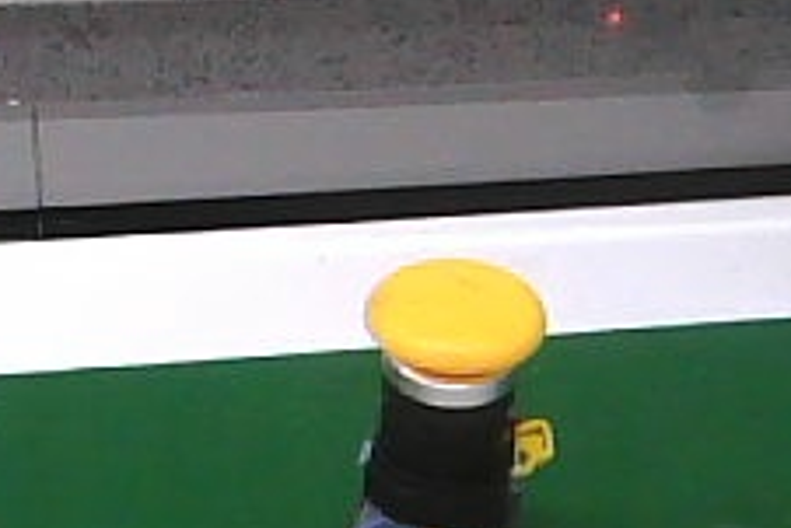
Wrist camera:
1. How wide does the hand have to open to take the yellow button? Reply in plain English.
I'd say 0.036 m.
